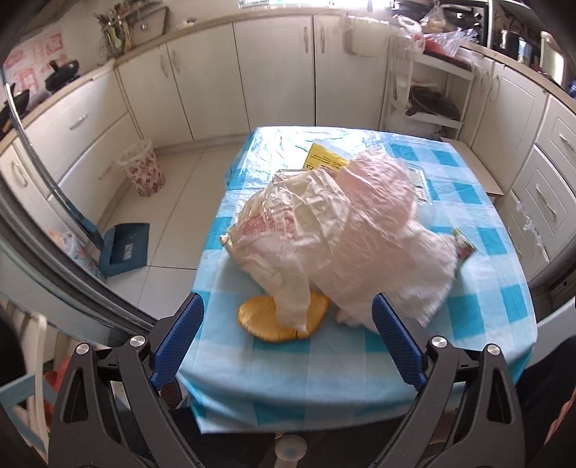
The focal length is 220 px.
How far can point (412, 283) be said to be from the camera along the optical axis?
17.0 cm

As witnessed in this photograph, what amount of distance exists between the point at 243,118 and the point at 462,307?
124.0 centimetres

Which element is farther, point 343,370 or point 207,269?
point 207,269

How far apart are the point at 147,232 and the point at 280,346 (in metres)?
0.94

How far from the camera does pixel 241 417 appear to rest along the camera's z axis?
167 millimetres

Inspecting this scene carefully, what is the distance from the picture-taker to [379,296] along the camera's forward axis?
0.10m

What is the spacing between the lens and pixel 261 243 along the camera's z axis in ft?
0.68

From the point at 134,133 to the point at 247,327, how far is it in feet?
4.72

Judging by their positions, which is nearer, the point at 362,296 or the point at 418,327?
the point at 418,327

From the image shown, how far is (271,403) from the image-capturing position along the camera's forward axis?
0.17 metres

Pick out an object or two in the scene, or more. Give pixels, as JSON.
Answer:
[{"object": "table", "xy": [496, 324]}]

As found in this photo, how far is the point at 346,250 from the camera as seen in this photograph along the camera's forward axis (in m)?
0.18

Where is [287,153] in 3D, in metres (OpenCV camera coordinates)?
(0.002, -0.151, 0.399)

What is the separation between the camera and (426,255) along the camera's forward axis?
167 mm

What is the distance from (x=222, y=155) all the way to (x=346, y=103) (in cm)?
74.4

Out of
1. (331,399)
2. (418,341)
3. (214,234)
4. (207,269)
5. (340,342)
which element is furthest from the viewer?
(214,234)

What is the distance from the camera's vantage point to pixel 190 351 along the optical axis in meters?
0.19

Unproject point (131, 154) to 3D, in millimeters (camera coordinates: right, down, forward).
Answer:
(-843, -428, 935)
